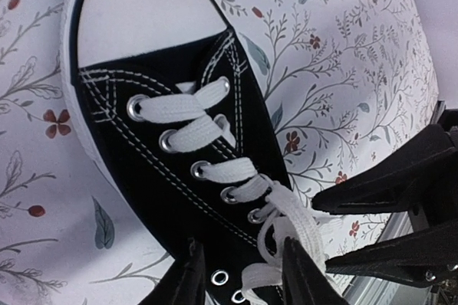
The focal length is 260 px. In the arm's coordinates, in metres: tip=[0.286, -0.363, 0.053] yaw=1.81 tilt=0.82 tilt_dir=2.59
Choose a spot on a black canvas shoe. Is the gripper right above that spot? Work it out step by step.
Black canvas shoe: at (169, 113)
Going straight down, the gripper lands at: (221, 239)
Gap right in the picture: about -0.027 m
Gap up in the picture: about 0.053 m
Picture right, in the arm's axes = (cos(yaw), sin(yaw)) = (cos(1.81), sin(1.81)) = (-0.237, 0.972)
Picture up, in the arm's axes = (-sin(yaw), cos(yaw)) = (-0.972, -0.237)
Move = gap right * picture right + gap up * picture up = -0.027 * (-0.237, 0.972) + 0.053 * (-0.972, -0.237) = (-0.045, -0.039) m
Target = tip + move = (0.286, -0.363) + (-0.045, -0.039) = (0.241, -0.402) m
Length of the move = sqrt((-0.045)^2 + (-0.039)^2) = 0.060 m
Lined up (within 0.02 m)? 0.060 >= 0.02, so no
